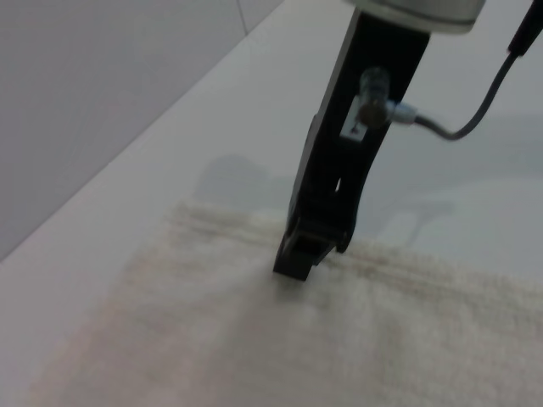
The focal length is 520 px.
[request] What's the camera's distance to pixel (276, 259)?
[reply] I'd estimate 29.6 centimeters.
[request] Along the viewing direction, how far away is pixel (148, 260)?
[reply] It's about 33.4 centimeters away.
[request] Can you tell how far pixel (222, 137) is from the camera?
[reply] 42.2 centimeters, roughly.
